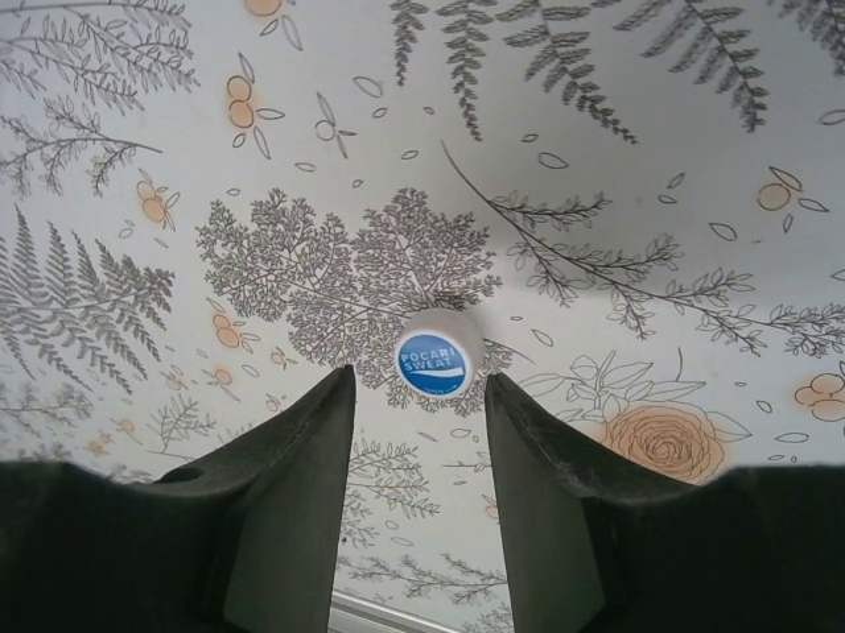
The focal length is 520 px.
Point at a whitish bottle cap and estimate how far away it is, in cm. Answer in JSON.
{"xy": [439, 355], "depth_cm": 17.7}
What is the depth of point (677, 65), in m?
0.130
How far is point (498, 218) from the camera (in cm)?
16.3
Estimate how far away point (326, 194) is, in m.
0.178
